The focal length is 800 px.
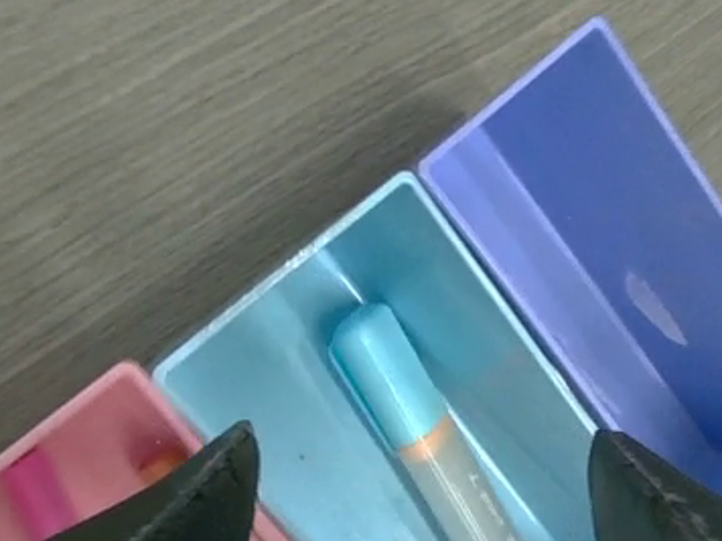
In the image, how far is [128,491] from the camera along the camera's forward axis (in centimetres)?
21.9

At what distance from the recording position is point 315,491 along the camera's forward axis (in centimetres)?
23.6

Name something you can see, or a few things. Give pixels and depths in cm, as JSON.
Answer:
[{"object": "pale blue tube", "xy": [439, 471], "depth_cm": 23.2}, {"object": "light blue bin", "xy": [499, 361], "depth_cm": 20.4}]

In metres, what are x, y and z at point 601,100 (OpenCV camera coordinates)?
(0.068, -0.048, 0.224)

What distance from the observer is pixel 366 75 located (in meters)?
0.265

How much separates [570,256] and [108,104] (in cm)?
15.6

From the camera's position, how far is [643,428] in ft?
0.917

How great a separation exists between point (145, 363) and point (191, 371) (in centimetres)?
1.3

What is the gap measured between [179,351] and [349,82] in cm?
12.9

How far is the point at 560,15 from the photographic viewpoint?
0.294m

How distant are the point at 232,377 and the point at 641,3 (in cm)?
21.2

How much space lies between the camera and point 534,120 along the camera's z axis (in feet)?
0.822

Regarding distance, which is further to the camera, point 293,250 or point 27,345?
point 293,250

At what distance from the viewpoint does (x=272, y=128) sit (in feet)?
0.827

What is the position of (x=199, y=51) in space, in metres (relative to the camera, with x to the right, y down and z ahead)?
(-0.047, -0.064, 0.248)

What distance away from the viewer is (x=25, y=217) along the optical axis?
0.226 meters

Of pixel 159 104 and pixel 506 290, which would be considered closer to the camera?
pixel 506 290

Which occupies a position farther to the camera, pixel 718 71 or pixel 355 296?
pixel 718 71
